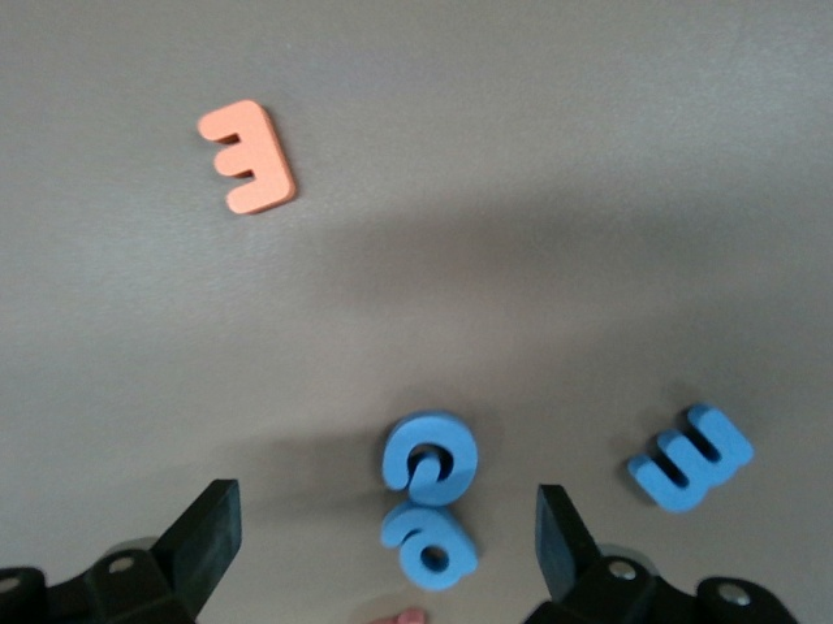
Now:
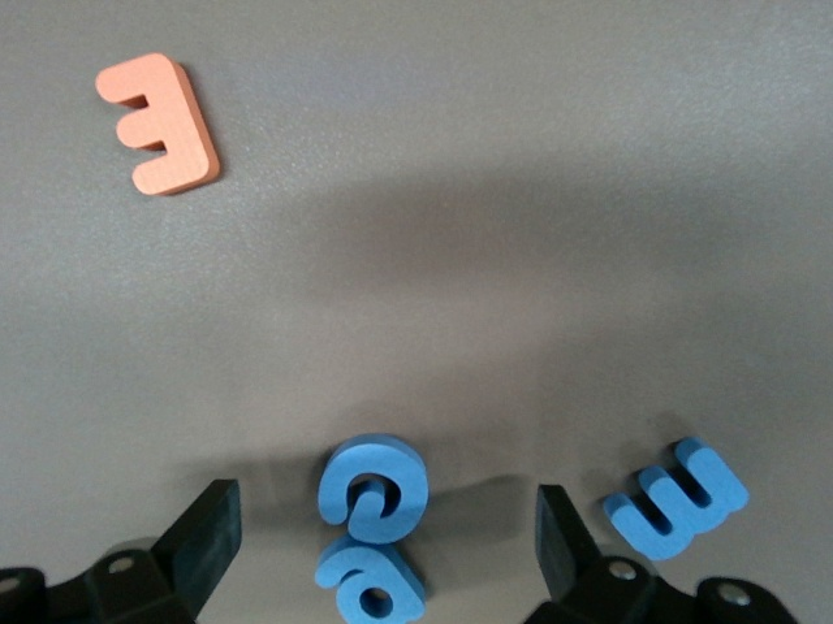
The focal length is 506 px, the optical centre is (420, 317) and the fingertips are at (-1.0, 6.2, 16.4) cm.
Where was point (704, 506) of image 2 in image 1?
[716, 461]
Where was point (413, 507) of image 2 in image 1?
[465, 471]
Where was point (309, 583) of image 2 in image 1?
[375, 543]
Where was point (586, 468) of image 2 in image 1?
[611, 433]
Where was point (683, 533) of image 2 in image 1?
[699, 486]
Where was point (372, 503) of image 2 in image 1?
[429, 470]
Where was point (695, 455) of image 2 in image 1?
[705, 417]
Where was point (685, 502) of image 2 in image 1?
[698, 459]
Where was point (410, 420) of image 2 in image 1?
[458, 397]
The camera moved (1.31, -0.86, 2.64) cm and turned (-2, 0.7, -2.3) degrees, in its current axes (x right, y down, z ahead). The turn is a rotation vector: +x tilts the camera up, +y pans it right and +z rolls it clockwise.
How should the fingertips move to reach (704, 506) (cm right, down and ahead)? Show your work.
Match in image 1: (716, 461)
Lens distortion: small
With the camera's turn undone = (716, 461) rotated by (2, -0.7, 2.3) degrees = (699, 453)
Shift in y = 453 - 506 = -53 px
Pixels from centre = 453 - 317 = 136 px
Depth = (focal length × move down - pixels from centre × move ahead) / shift = (506 × (-0.86) - 136 × 2.64) / (-53) = (-435.16 - 359.04) / (-53) = -794.2 / (-53) = 15.0 cm
Right of the camera = (x - centre x) × depth / focal length = (704 - 420) × 15.0 / 506 = 8.4 cm
Down from the camera = (y - centre y) × depth / focal length = (506 - 317) × 15.0 / 506 = 5.6 cm
Offset = (right, down, depth) - fingertips = (8.4, 5.6, 15.0) - (-1.0, 6.2, 16.4) = (9.4, -0.6, -1.4) cm
Would the fingertips close on that exact spot? no
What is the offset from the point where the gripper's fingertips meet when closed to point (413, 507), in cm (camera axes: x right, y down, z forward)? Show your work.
Match in image 1: (465, 471)
Lens distortion: small
With the camera's turn undone = (465, 471) rotated by (2, -0.7, 2.3) degrees = (453, 453)
Shift in y = 453 - 507 = -54 px
Pixels from centre = 453 - 317 = 136 px
Depth = (focal length × move down - pixels from centre × move ahead) / shift = (506 × (-0.86) - 136 × 2.64) / (-54) = (-435.16 - 359.04) / (-54) = -794.2 / (-54) = 14.7 cm
Right of the camera = (x - centre x) × depth / focal length = (413 - 420) × 14.7 / 506 = -0.2 cm
Down from the camera = (y - centre y) × depth / focal length = (507 - 317) × 14.7 / 506 = 5.5 cm
Offset = (right, down, depth) - fingertips = (-0.2, 5.5, 14.7) - (-1.0, 6.2, 16.4) = (0.8, -0.7, -1.7) cm
Would the fingertips close on that exact spot? yes
